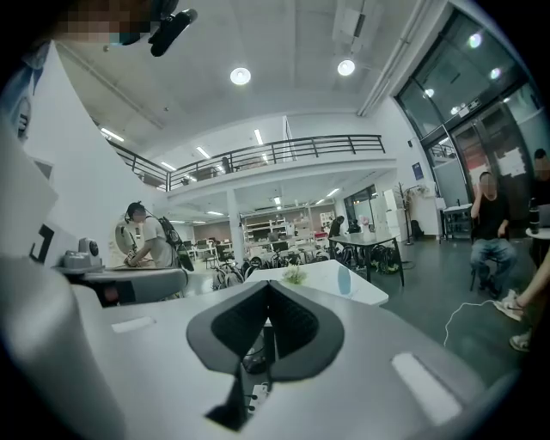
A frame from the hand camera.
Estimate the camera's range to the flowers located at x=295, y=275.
About 2.2 feet
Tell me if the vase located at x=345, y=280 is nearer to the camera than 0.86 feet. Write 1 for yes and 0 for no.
0
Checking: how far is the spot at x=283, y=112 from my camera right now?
About 11.9 feet
